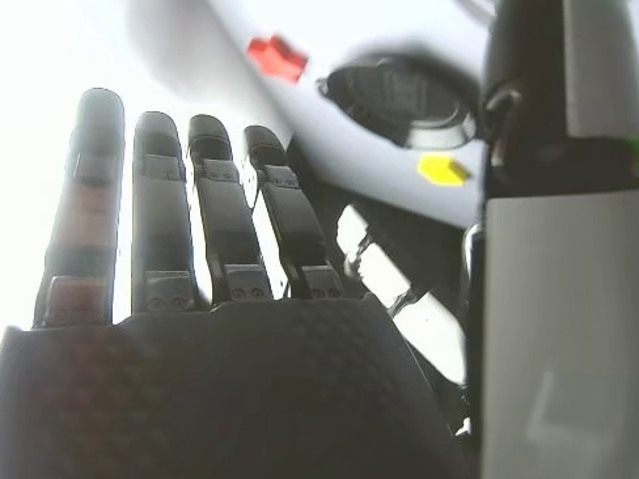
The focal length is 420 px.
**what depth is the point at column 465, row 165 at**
Around 52.3 centimeters.

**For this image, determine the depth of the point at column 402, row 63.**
I'd estimate 36.6 centimeters.

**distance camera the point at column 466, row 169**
About 53.0 centimeters from the camera.

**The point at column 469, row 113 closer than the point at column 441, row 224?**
Yes

